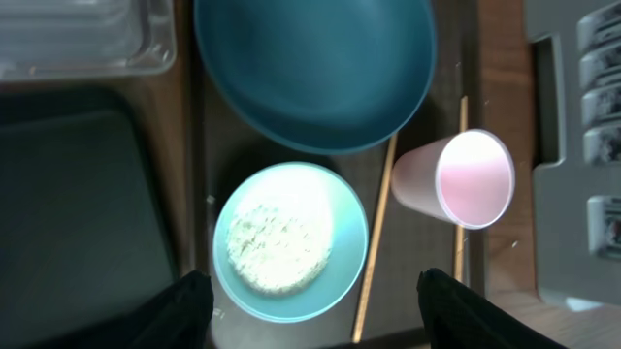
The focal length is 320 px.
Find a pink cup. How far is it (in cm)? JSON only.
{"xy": [453, 175], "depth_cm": 29.9}
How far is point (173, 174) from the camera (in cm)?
25.6
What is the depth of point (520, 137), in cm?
37.6
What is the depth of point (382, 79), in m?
0.30
